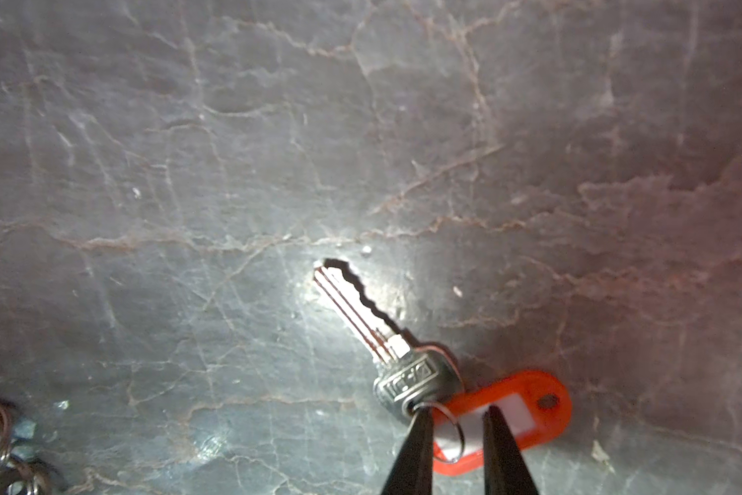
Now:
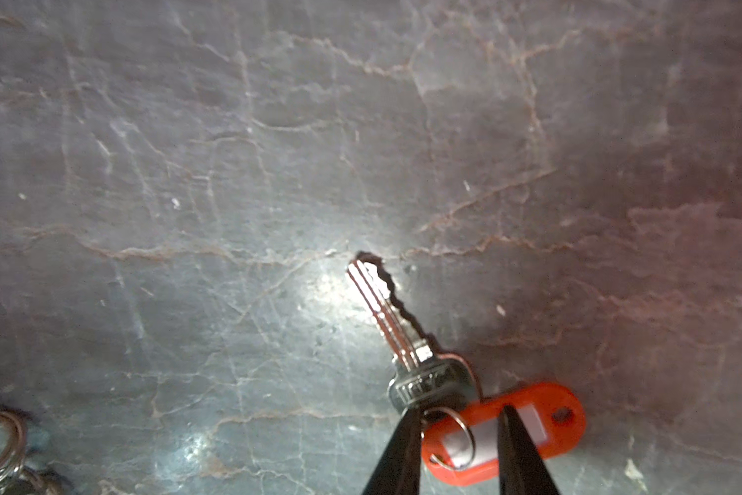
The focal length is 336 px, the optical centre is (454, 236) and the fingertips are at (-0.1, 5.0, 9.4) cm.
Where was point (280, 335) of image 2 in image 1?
[245, 321]
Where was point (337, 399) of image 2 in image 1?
[303, 384]
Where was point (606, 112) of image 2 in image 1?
[550, 85]
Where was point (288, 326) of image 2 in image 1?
[251, 312]
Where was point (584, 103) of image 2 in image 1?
[527, 77]
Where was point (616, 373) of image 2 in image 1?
[576, 353]
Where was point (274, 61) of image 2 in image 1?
[221, 47]
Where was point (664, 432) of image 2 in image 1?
[628, 412]
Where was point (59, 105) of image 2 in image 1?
[20, 99]
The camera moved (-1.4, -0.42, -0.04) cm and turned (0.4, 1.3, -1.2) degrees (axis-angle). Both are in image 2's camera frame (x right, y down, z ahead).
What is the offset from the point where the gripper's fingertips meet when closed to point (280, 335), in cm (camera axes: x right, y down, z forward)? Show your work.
Same point in image 1: (245, 321)
Lens distortion: small
Corrected for the turn = (245, 321) rotated by (-0.4, -1.3, 1.2) degrees = (232, 320)
Parallax in x = 232 - 280 = -48 px
Pixels from centre = 232 - 454 = -222 px
Depth = (focal length * move right - pixels from centre * move ahead) / parallax = (336 * (-1.4) - (-222) * (-0.04)) / (-48) = (-470.4 - 8.88) / (-48) = -479.28 / (-48) = 10.0 cm
Right of the camera: about -5.2 cm
Down from the camera: about 2.7 cm
Offset = (right, down, depth) - fingertips = (-5.2, 2.7, 10.0) - (-0.1, 5.0, 9.4) = (-5.1, -2.3, 0.6) cm
Is that point where the fingertips would close? no
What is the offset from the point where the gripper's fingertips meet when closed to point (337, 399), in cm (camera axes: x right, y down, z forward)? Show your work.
Same point in image 1: (303, 384)
Lens distortion: small
Corrected for the turn = (303, 384) rotated by (-0.4, -1.3, 1.2) degrees = (290, 385)
Parallax in x = 290 - 337 = -47 px
Pixels from centre = 290 - 454 = -164 px
Depth = (focal length * move right - pixels from centre * move ahead) / parallax = (336 * (-1.4) - (-164) * (-0.04)) / (-47) = (-470.4 - 6.56) / (-47) = -476.96 / (-47) = 10.1 cm
Right of the camera: about -3.5 cm
Down from the camera: about 4.6 cm
Offset = (right, down, depth) - fingertips = (-3.5, 4.6, 10.1) - (-0.1, 5.0, 9.4) = (-3.4, -0.4, 0.7) cm
Is that point where the fingertips would close? maybe
